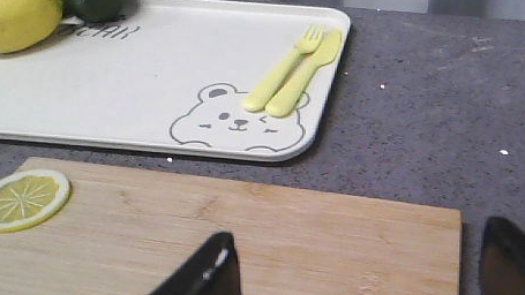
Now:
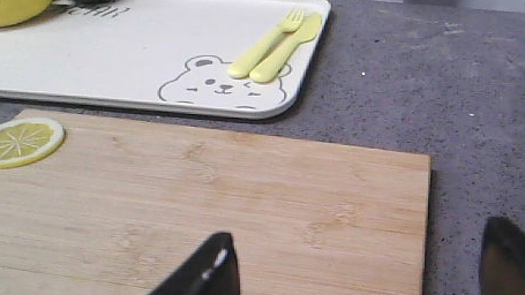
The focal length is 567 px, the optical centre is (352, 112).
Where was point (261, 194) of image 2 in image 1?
[278, 262]
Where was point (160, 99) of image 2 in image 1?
[172, 139]
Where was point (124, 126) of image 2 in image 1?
[133, 176]
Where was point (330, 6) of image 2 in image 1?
[350, 21]
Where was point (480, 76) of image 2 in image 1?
[512, 103]
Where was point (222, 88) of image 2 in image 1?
[236, 123]
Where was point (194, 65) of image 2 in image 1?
[207, 95]
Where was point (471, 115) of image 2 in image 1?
[503, 153]
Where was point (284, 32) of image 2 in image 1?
[302, 54]
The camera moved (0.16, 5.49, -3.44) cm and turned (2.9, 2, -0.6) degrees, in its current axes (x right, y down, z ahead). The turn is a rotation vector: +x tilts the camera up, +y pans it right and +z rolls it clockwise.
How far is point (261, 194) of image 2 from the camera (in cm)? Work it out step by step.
Same point in image 1: (278, 262)
Lens distortion: small
With the camera's turn undone = (278, 262) rotated by (-2.9, -2, 0.6) degrees = (255, 293)
Shift in y = 293 - 194 = 99 px
Pixels from centre = 293 - 112 = 181 px
Depth = (focal length * move down - pixels from centre * move ahead) / shift = (567 * 5.49 - 181 * (-3.44)) / 99 = (3112.83 - (-622.64)) / 99 = 3735.47 / 99 = 37.7 cm
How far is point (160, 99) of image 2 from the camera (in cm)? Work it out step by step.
Same point in image 1: (172, 139)
Lens distortion: small
With the camera's turn undone = (172, 139) rotated by (-2.9, -2, 0.6) degrees = (149, 166)
Shift in y = 166 - 99 = 67 px
Pixels from centre = 166 - 112 = 54 px
Depth = (focal length * move down - pixels from centre * move ahead) / shift = (567 * 5.49 - 54 * (-3.44)) / 67 = (3112.83 - (-185.76)) / 67 = 3298.59 / 67 = 49.2 cm
